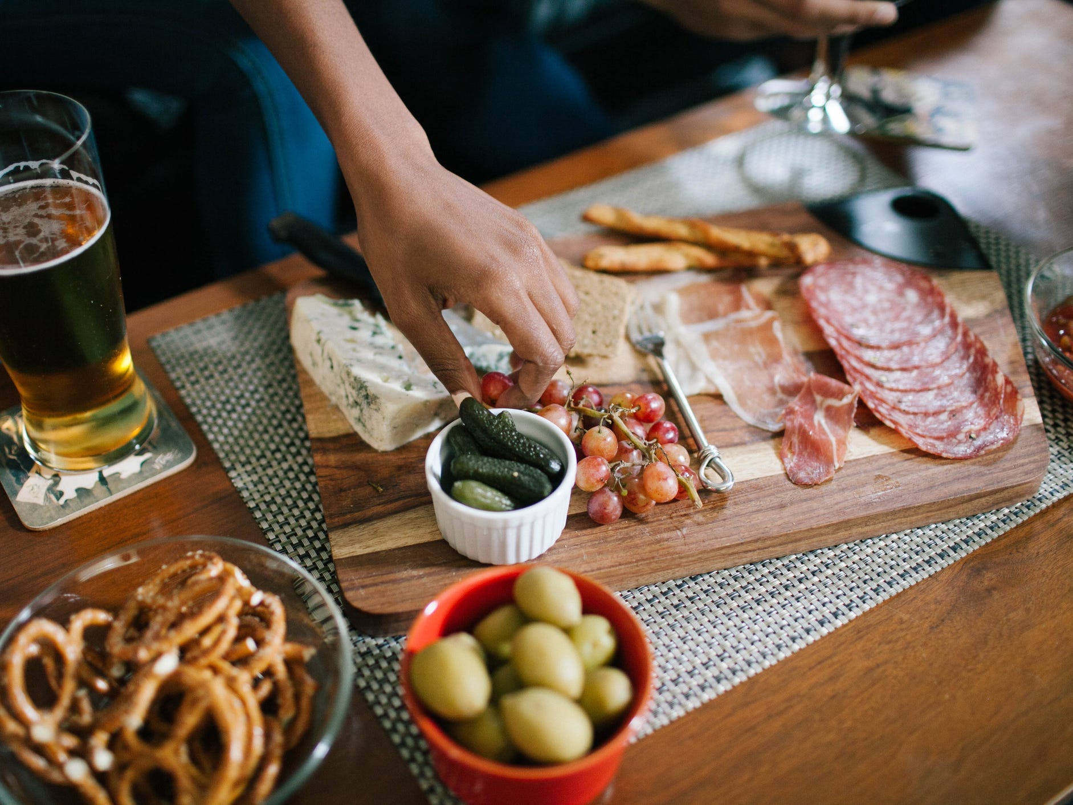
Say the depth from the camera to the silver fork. 72.5 cm
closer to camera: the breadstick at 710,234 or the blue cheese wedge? the blue cheese wedge
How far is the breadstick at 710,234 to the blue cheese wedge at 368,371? 26.4 cm
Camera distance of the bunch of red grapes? 64.1 cm
